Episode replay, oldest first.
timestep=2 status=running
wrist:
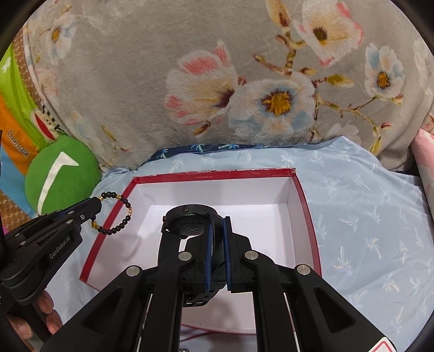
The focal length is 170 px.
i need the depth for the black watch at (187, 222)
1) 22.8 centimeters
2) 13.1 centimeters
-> 2) 13.1 centimeters
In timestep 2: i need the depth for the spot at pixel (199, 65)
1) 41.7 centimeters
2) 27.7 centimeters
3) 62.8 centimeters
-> 2) 27.7 centimeters
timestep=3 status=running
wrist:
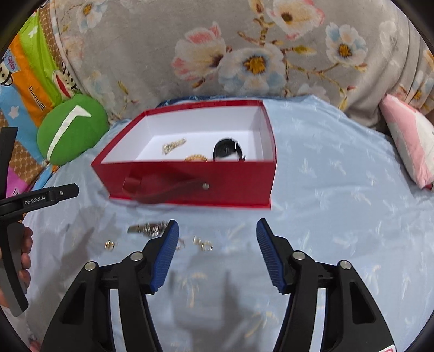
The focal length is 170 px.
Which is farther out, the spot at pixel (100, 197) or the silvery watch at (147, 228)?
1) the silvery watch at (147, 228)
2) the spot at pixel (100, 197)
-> 2) the spot at pixel (100, 197)
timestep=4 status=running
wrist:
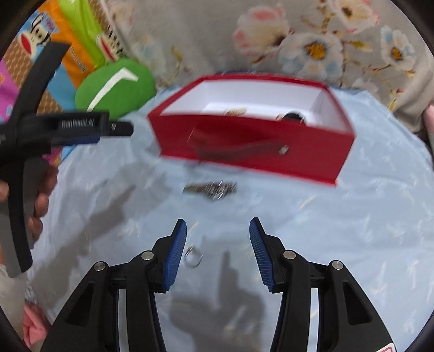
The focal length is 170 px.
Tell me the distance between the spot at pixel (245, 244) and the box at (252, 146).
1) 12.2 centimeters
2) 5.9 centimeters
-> 1) 12.2 centimeters
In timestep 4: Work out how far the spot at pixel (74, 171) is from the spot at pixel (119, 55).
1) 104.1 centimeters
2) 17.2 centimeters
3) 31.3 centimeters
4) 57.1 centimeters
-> 4) 57.1 centimeters
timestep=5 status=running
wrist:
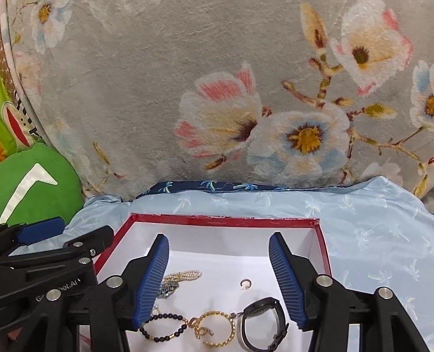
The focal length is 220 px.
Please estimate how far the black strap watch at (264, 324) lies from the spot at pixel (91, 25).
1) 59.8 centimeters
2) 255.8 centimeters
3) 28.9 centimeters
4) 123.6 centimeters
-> 1) 59.8 centimeters
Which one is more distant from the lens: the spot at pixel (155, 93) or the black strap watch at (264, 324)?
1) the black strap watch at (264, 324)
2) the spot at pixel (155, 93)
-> 2) the spot at pixel (155, 93)
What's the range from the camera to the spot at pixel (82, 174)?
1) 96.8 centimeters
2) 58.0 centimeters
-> 2) 58.0 centimeters
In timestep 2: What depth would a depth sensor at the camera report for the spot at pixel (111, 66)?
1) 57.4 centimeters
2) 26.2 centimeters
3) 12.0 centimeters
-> 2) 26.2 centimeters
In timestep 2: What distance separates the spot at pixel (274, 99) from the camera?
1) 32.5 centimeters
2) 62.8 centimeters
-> 1) 32.5 centimeters
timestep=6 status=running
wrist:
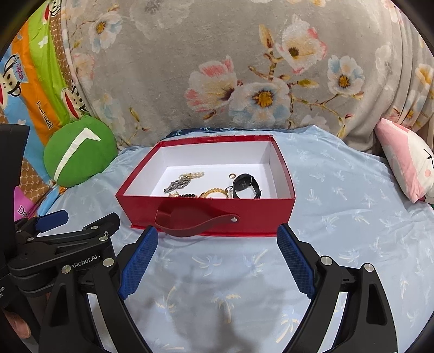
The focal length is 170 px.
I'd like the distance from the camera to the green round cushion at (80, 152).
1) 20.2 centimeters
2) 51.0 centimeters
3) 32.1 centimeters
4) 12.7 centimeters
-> 2) 51.0 centimeters
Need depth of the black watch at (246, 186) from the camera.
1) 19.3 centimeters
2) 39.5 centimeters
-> 2) 39.5 centimeters
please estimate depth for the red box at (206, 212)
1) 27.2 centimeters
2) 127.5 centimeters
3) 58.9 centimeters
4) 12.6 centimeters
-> 1) 27.2 centimeters
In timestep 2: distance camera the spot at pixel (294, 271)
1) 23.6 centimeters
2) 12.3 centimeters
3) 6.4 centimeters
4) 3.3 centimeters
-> 3) 6.4 centimeters
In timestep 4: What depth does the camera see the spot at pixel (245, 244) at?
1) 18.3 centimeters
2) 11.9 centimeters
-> 1) 18.3 centimeters
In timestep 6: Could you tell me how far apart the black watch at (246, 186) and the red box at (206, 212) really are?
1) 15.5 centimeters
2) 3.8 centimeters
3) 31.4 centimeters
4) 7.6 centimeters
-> 1) 15.5 centimeters
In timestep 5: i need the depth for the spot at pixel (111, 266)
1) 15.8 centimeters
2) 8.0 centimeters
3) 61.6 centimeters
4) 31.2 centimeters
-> 4) 31.2 centimeters
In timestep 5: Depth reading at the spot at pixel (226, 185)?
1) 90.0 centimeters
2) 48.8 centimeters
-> 2) 48.8 centimeters
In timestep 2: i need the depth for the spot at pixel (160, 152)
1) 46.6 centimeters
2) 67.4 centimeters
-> 1) 46.6 centimeters
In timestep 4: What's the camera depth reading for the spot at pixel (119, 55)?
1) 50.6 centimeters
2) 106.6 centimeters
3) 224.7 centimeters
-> 1) 50.6 centimeters
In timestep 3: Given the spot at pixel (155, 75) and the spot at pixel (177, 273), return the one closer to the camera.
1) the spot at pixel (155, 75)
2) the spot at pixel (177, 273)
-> 2) the spot at pixel (177, 273)
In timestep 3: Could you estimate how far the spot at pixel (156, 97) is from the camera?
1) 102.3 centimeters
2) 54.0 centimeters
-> 2) 54.0 centimeters
